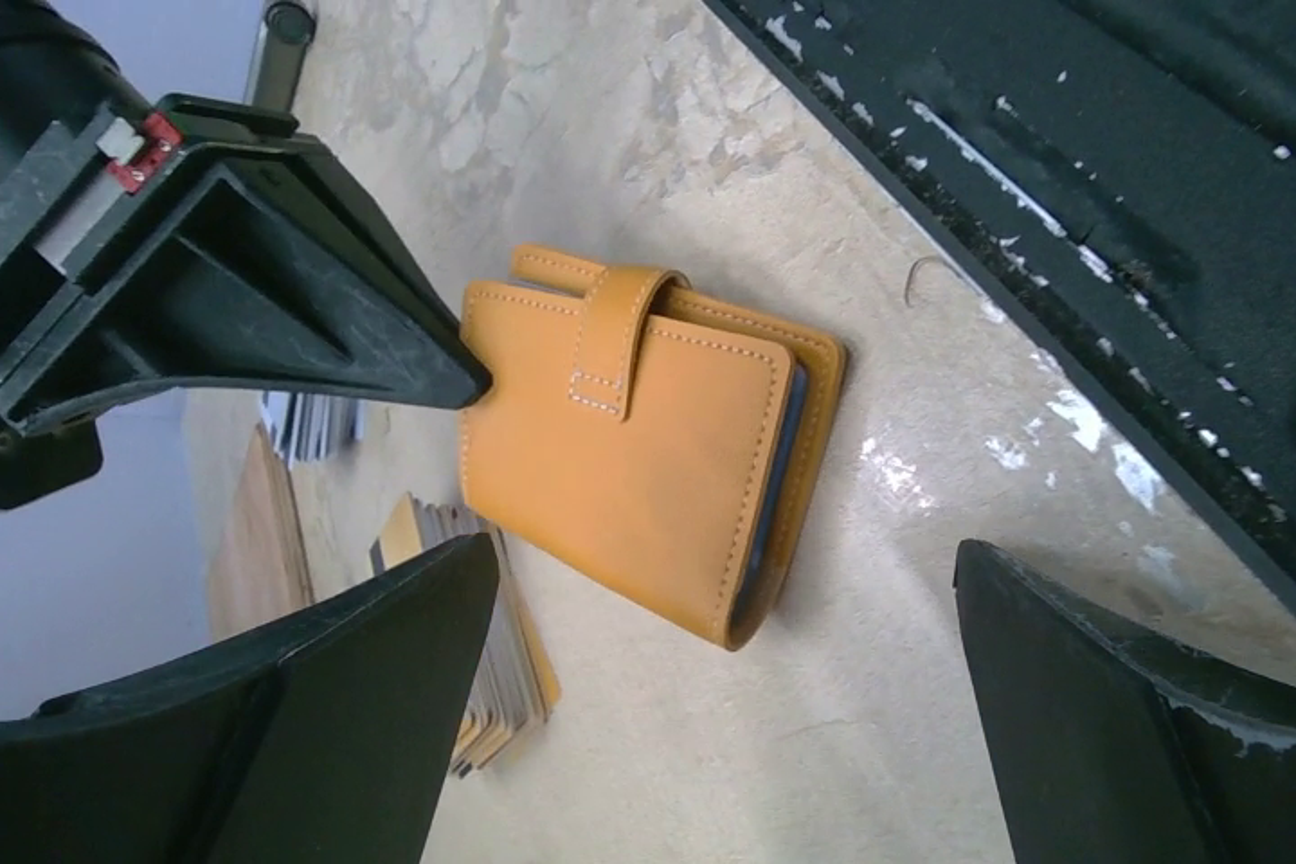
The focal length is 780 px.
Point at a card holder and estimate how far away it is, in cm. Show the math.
Pixel: (621, 427)
Opposite edges: (572, 565), (688, 282)
Size in pixels = √((688 - 572)² + (565 - 282)²) = 306 px
Real size ≈ 8.2 cm
Depth = focal length · real size / size in pixels = 780 · 8.2 / 306 = 20.9 cm
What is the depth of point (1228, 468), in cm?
12.2
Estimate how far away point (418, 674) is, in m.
0.116
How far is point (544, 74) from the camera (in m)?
0.286
